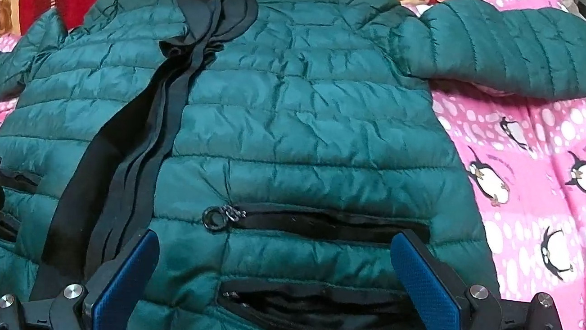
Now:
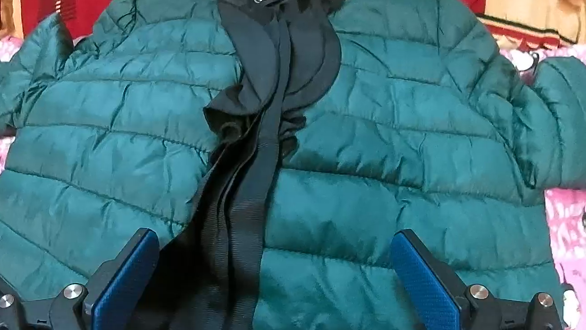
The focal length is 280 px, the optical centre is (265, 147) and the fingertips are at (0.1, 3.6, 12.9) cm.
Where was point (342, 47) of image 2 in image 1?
[259, 10]
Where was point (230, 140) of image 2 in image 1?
[174, 55]
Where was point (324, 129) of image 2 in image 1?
[234, 50]
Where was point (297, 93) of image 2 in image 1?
[221, 35]
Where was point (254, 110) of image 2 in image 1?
[191, 43]
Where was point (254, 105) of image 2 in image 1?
[191, 41]
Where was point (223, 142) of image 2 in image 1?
[169, 57]
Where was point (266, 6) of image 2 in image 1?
out of view
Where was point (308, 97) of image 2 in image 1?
[228, 36]
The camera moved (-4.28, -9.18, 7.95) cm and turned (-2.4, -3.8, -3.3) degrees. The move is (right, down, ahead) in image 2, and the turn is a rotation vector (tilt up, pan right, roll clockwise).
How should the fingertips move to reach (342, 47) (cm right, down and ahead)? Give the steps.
Match in image 1: (259, 10)
Lens distortion: too large to triangulate
Depth: about 22.3 cm
Right of the camera: about 6.6 cm
Down from the camera: about -8.6 cm
Offset = (right, down, depth) - fingertips = (6.6, -8.6, 22.3) - (0.1, 3.6, 12.9) = (6.5, -12.2, 9.4) cm
Would closing now pinch that exact spot? no
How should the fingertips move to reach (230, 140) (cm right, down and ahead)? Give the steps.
Match in image 1: (174, 55)
Lens distortion: too large to triangulate
Depth: about 15.4 cm
Right of the camera = (x - centre x) * depth / focal length = (230 - 265) * 15.4 / 280 = -1.9 cm
Down from the camera = (y - centre y) * depth / focal length = (140 - 147) * 15.4 / 280 = -0.4 cm
Offset = (right, down, depth) - fingertips = (-1.9, -0.4, 15.4) - (0.1, 3.6, 12.9) = (-2.0, -4.0, 2.5) cm
Would closing now pinch that exact spot? no
